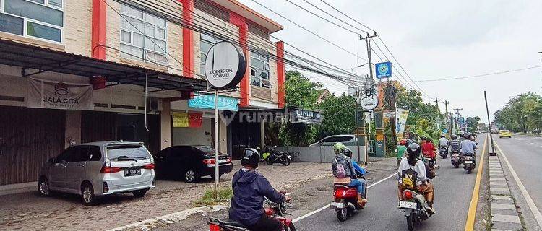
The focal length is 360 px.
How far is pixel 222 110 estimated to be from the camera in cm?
1845

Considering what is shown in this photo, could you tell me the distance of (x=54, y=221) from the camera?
7398mm

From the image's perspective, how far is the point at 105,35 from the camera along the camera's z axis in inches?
521

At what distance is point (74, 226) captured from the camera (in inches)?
275

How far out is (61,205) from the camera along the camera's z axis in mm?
9047

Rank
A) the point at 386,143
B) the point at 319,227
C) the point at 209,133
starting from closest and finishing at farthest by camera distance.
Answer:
1. the point at 319,227
2. the point at 209,133
3. the point at 386,143

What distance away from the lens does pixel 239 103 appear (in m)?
19.5

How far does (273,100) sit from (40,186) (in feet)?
47.0

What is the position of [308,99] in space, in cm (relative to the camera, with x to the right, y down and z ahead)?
(243, -104, 2278)

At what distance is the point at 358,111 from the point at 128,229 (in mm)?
16474

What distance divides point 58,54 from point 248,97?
12084mm

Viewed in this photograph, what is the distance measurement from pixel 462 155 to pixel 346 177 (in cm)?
906

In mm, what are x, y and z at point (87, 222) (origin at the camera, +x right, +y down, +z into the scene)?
(-3767, 2198, 7273)

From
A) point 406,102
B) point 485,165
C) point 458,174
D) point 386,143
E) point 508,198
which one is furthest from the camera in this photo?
point 406,102

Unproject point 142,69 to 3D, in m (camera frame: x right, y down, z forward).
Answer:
(-3.79, -1.35, 10.45)

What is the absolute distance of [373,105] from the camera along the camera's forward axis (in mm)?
19578

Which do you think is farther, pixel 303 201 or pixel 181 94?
pixel 181 94

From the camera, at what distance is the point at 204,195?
9.65m

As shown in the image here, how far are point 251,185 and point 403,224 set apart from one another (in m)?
3.84

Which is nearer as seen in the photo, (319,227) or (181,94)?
(319,227)

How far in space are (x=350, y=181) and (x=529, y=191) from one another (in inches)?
229

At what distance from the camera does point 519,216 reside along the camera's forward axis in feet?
22.3

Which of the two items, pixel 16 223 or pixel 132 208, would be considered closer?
pixel 16 223
